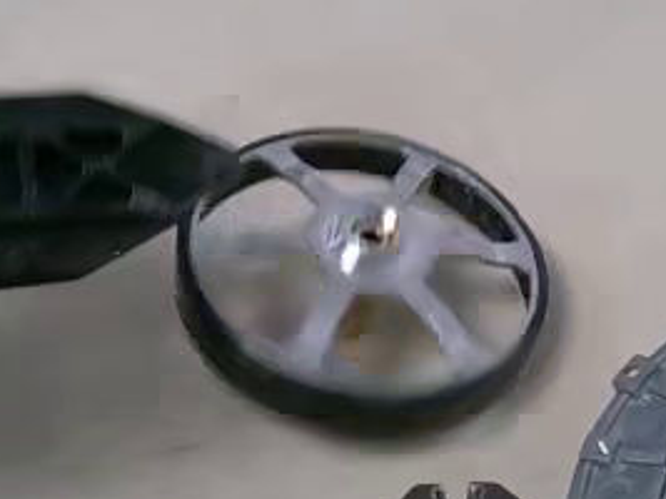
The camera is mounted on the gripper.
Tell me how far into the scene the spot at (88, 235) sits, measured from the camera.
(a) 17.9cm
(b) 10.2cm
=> a
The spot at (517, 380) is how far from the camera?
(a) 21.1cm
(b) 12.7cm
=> a
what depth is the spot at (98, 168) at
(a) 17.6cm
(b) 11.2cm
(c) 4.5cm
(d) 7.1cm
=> a
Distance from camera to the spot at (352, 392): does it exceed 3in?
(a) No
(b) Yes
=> b
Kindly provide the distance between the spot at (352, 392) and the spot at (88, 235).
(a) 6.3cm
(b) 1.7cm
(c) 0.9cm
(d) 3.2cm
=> a
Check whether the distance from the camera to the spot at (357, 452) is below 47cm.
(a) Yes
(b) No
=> a
